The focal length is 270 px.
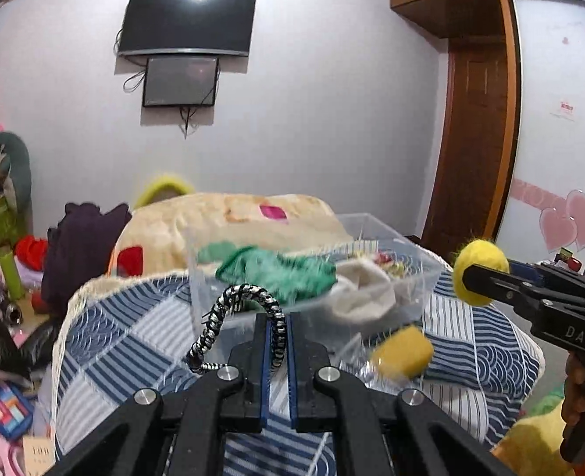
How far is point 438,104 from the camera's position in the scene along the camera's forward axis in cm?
198.2

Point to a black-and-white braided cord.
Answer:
(215, 322)

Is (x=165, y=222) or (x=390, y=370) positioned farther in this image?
(x=165, y=222)

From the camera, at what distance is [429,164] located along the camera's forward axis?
2.20 metres

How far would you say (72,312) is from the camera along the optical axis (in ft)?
0.82

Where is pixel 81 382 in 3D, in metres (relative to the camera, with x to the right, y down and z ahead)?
(-0.195, 0.131, 0.165)

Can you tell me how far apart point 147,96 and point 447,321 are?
1503 millimetres

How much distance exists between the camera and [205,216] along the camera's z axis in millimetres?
735

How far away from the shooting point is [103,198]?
126.2 cm

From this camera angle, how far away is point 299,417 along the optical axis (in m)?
0.06

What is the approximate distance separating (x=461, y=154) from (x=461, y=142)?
104mm

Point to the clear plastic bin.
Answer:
[411,272]

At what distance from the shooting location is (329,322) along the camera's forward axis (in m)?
0.22

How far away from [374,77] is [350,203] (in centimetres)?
98.7

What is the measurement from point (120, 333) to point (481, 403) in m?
0.37

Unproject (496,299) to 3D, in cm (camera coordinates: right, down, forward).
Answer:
(13.0, 3.6, 13.1)

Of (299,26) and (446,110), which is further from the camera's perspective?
(446,110)

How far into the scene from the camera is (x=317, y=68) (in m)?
1.48

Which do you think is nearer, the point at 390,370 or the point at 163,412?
the point at 163,412
